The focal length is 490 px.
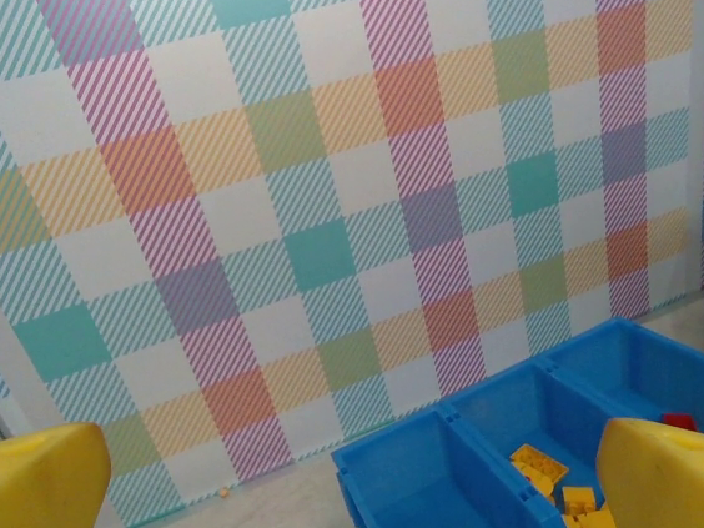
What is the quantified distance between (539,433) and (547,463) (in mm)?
79

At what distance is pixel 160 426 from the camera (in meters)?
0.683

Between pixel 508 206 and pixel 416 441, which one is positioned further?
pixel 508 206

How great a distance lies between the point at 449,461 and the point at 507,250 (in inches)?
13.20

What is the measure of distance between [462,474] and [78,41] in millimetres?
667

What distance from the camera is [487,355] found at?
2.709ft

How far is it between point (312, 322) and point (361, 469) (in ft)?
0.695

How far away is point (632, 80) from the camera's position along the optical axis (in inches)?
29.79

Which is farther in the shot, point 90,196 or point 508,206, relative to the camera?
point 508,206

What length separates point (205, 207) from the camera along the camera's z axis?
61.5cm

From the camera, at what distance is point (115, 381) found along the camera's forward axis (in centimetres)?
64.4

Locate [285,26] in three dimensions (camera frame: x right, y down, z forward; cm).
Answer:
(-8.0, -28.3, 58.0)

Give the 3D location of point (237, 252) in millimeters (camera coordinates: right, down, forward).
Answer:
(-151, -15, 645)

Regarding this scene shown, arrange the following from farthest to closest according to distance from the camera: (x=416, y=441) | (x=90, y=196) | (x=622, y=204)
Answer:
(x=622, y=204) > (x=416, y=441) > (x=90, y=196)

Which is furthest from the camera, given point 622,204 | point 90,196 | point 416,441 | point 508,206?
point 622,204

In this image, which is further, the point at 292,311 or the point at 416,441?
the point at 292,311

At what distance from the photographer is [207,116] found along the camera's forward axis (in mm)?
584

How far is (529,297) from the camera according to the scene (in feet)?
2.684

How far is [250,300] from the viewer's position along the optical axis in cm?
66.9

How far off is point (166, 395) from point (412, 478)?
35.0 centimetres

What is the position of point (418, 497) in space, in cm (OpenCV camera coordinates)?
(8.6, 30.3, 63.5)

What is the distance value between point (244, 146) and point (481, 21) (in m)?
0.358

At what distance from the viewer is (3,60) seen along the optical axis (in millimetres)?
507
